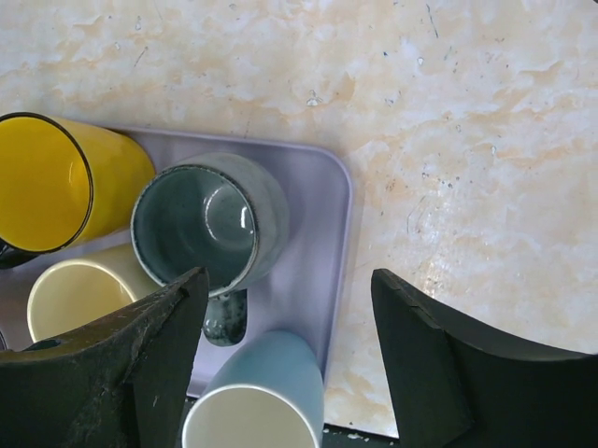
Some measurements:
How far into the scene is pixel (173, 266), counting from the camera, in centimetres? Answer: 23.4 cm
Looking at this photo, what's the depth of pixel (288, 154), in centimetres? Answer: 28.5 cm
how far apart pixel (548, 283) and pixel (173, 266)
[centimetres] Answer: 27.2 cm
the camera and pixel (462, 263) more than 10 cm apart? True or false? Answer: True
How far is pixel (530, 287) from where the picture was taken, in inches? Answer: 10.9 in
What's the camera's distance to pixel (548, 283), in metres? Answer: 0.274 m
